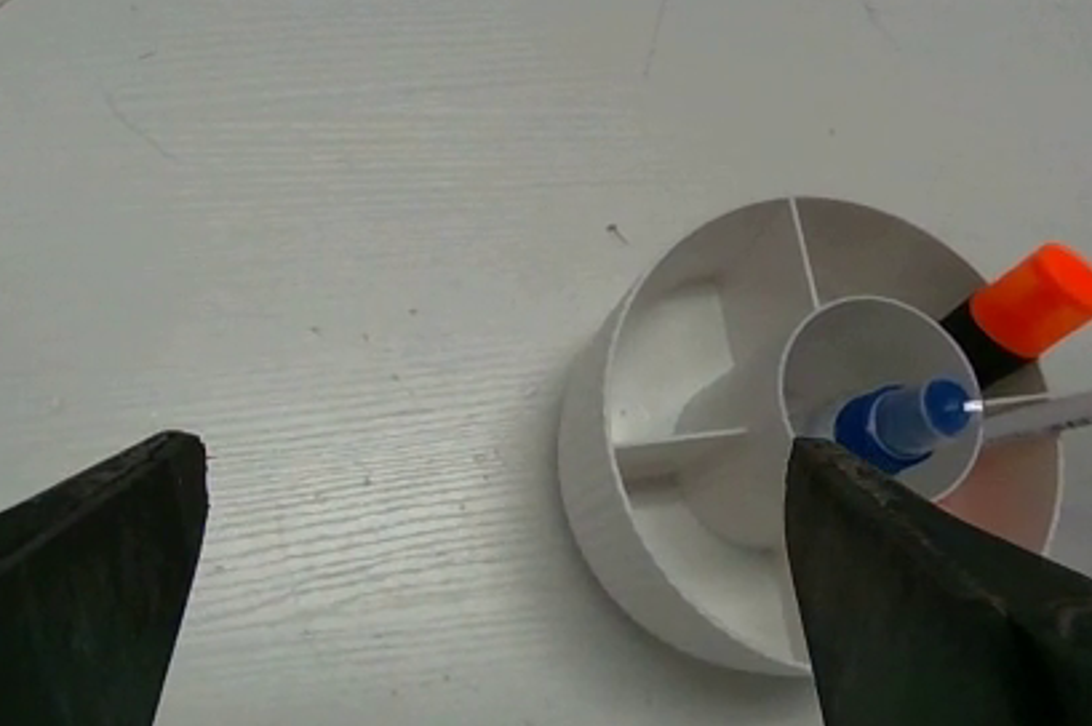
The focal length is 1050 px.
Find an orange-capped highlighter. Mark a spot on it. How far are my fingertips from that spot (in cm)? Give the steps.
Where the fingertips would meet: pixel (489, 459), depth: about 14.9 cm
Orange-capped highlighter: pixel (1055, 292), depth: about 30.1 cm
Forward = object depth - fingertip depth = 30.1 - 14.9 = 15.2 cm
Right of the fingertips: about 15.8 cm
Down from the fingertips: about -3.1 cm
Total distance = sqrt(forward^2 + right^2 + down^2) = sqrt(15.2^2 + 15.8^2 + (-3.1)^2) = 22.1 cm
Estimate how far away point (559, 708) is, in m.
0.367
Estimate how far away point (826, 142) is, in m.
0.457
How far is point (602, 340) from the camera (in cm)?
33.1
